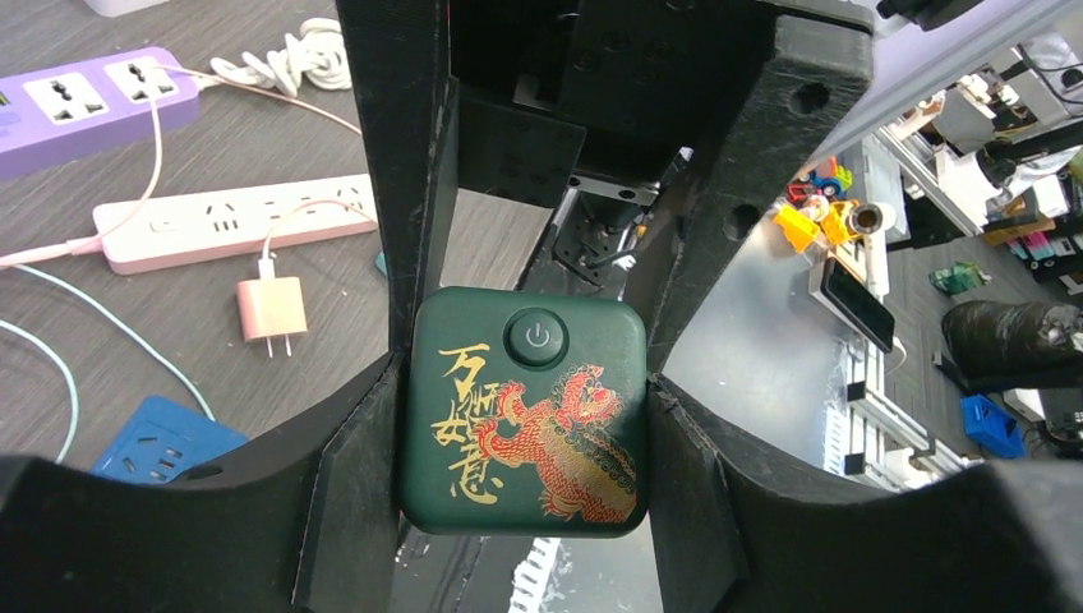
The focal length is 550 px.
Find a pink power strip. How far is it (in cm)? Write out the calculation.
Location: (243, 220)
Edge pixels: (231, 189), (242, 253)
Span in the image = √((242 − 231)² + (253 − 189)²) = 65 px
True span ≈ 4.9 cm
Distance from the camera = focal length × true span ÷ span in the image = 550 × 4.9 ÷ 65 = 41.5 cm
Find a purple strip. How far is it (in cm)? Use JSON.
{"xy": [95, 93], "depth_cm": 38.5}
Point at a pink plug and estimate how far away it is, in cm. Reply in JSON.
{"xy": [271, 309], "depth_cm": 39.8}
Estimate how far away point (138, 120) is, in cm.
40.3
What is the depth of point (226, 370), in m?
0.40
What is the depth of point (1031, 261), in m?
4.31
